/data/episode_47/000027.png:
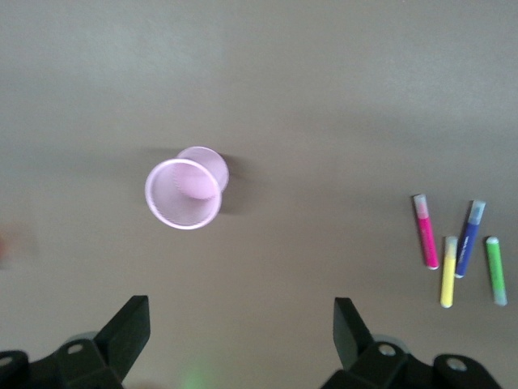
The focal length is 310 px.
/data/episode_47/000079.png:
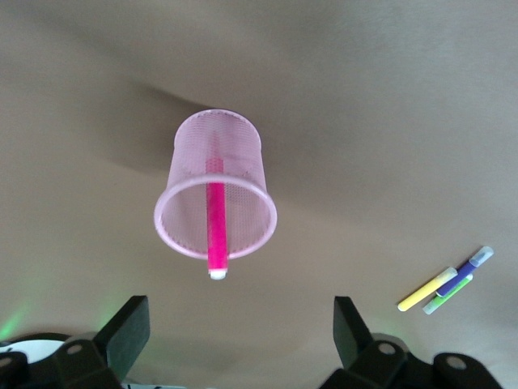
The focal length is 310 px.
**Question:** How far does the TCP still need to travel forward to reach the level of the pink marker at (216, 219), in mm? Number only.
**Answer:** 76

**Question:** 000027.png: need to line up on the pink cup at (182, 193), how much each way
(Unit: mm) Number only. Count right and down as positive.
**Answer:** -108, -42

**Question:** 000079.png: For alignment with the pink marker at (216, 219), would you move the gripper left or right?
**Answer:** left

